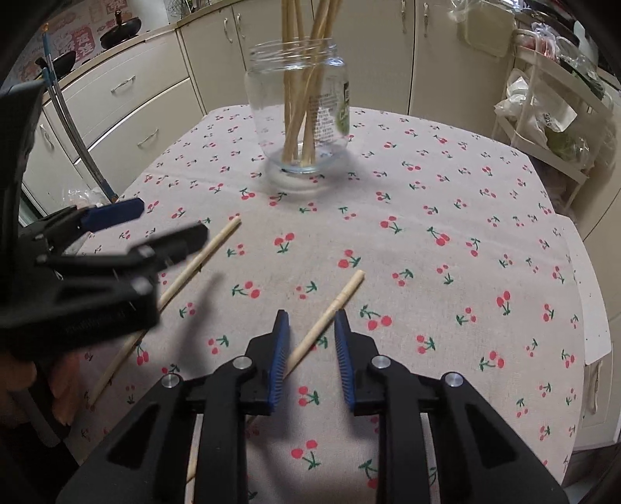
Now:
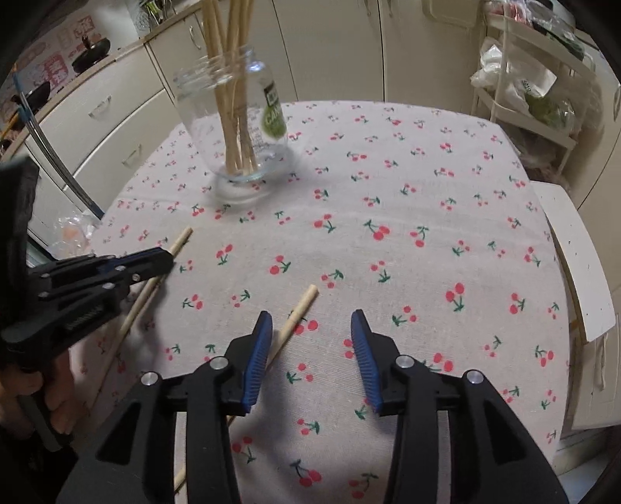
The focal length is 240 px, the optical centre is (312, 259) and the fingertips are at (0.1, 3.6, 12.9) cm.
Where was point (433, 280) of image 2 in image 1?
[488, 286]
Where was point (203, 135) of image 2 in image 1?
[264, 118]
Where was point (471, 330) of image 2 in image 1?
[516, 332]
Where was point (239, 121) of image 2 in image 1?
[306, 112]
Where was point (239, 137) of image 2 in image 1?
[303, 128]
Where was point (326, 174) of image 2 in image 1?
[385, 178]
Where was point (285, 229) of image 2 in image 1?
[351, 225]
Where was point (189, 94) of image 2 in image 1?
[261, 71]
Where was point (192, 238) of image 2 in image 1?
[243, 222]
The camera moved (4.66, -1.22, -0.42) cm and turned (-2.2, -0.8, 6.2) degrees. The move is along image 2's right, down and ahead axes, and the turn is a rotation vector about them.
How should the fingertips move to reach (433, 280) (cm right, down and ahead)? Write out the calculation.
Match in image 1: (488, 286)
Lens distortion: too large to triangulate
Estimated depth ≈ 13.1 cm
Right of the camera ≈ 7.3 cm
Down from the camera ≈ 1.2 cm
From the fingertips = (right, down, depth) - fingertips = (7.3, 1.2, 13.1) - (0.1, 3.6, 12.9) = (7.2, -2.4, 0.2) cm
Between the fingers? no
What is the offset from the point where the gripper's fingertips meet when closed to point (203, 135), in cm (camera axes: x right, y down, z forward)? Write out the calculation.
Match in image 1: (264, 118)
Lens distortion: too large to triangulate
Estimated depth ≈ 16.2 cm
Right of the camera ≈ -9.0 cm
Down from the camera ≈ -10.2 cm
From the fingertips = (right, down, depth) - fingertips = (-9.0, -10.2, 16.2) - (0.1, 3.6, 12.9) = (-9.1, -13.8, 3.3) cm
Between the fingers? no
